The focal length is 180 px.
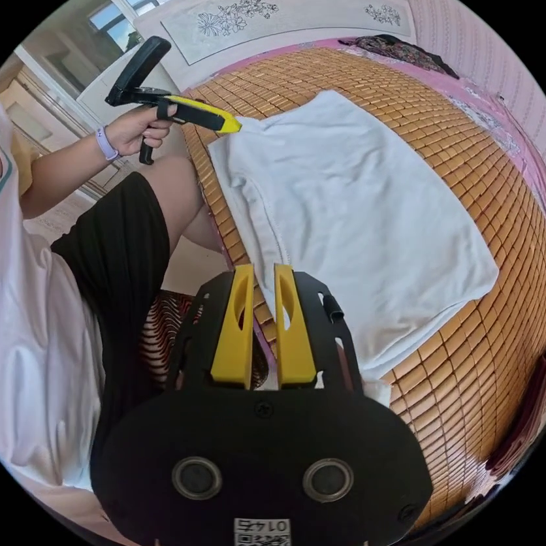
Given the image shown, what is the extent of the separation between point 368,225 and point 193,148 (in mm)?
394

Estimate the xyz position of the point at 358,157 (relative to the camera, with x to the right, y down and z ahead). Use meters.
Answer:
(0.135, -0.178, 0.236)

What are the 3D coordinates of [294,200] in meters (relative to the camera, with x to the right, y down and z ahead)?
(0.031, -0.100, 0.241)

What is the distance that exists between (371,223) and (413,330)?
14.1 centimetres

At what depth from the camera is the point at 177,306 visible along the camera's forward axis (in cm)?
35.4

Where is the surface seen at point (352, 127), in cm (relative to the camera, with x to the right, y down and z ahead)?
(14.7, -26.0, 25.1)

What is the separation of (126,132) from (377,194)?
0.38m

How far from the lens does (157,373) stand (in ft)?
0.80

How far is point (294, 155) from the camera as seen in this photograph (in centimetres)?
26.0

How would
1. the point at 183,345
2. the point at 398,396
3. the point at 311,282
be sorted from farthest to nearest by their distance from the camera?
the point at 398,396 → the point at 311,282 → the point at 183,345

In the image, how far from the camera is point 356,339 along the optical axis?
188 mm

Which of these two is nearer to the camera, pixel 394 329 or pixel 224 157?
pixel 394 329

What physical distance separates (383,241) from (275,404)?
22.1 cm

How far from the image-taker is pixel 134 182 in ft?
0.83

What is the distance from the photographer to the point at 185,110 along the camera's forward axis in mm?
176

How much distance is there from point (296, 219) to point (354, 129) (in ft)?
0.71

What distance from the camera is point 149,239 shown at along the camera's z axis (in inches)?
10.48

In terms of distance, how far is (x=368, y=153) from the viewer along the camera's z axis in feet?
0.77

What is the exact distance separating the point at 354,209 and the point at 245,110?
36.8 cm

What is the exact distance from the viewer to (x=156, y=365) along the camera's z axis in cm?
24.9

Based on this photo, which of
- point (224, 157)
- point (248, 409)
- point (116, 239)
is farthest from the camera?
point (224, 157)

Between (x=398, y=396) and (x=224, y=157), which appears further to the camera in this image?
(x=224, y=157)
